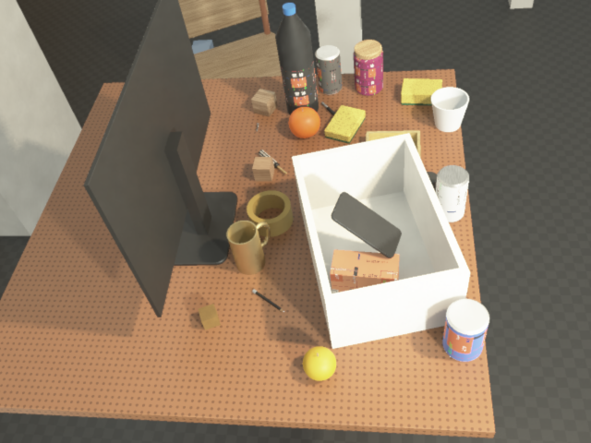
line length the phone @ (366, 224) to the surface at (106, 364): 0.6 m
proximity winner the can @ (452, 191) vs the surface at (555, 442): The can @ (452, 191)
Distance (the can @ (452, 191), the bottle @ (296, 61)): 0.5 m
the bottle @ (296, 61) distance from lens: 1.5 m
real distance the surface at (368, 94) to the cube @ (264, 102): 0.3 m
sensor-to-cube @ (264, 102) distance: 1.6 m
